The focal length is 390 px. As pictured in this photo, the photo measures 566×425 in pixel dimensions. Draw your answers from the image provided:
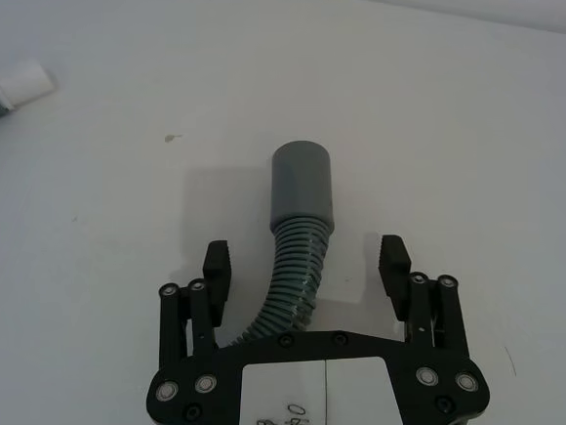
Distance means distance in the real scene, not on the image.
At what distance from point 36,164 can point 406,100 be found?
0.682ft

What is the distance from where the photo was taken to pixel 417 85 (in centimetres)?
23.0

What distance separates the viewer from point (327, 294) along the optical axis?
6.48 inches

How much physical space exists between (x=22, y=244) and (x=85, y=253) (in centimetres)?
3.2

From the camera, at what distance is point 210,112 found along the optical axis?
0.23m

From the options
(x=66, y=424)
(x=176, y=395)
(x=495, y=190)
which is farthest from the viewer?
(x=495, y=190)

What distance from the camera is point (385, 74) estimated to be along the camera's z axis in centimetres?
23.4

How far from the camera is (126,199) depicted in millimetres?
195

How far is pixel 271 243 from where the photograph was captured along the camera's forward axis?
0.18 metres

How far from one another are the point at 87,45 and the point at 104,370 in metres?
0.21

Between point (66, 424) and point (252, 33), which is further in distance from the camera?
point (252, 33)

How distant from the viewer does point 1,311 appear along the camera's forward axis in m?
0.17

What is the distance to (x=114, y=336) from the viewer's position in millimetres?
158

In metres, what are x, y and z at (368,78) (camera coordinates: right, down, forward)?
(0.052, -0.082, 0.232)

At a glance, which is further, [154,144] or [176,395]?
[154,144]

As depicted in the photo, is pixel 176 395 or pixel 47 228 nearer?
pixel 176 395

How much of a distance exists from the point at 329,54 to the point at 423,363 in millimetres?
203

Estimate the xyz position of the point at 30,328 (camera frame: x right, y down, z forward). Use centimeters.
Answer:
(-10.6, 4.9, 16.3)

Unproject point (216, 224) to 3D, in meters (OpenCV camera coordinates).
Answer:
(-0.032, 0.006, 0.183)

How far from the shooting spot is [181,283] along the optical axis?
16.8 centimetres

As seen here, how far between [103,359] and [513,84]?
271mm

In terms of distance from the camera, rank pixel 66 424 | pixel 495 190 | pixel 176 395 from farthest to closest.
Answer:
pixel 495 190, pixel 66 424, pixel 176 395

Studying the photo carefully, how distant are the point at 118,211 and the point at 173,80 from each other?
99 mm
